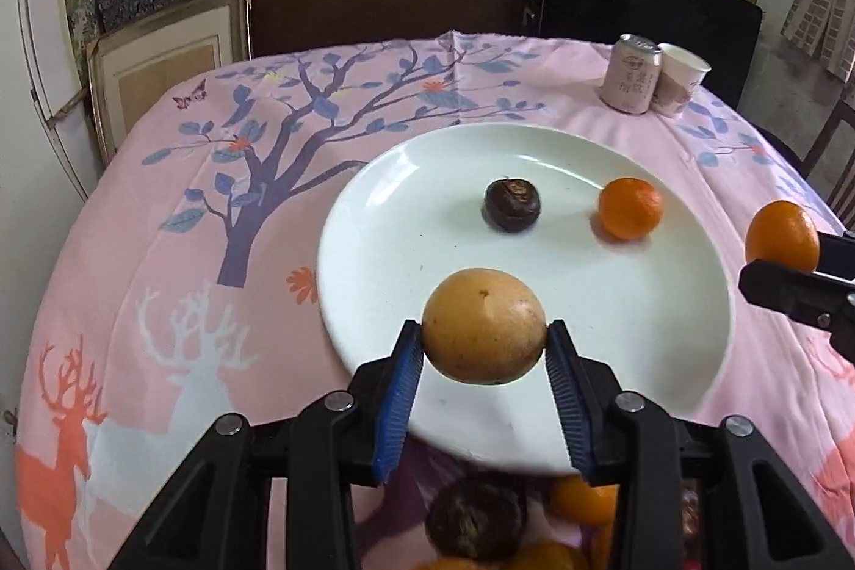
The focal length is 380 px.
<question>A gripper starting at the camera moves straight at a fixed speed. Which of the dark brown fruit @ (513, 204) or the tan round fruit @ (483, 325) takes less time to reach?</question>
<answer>the tan round fruit</answer>
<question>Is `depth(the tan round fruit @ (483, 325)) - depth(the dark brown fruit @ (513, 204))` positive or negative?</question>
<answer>negative</answer>
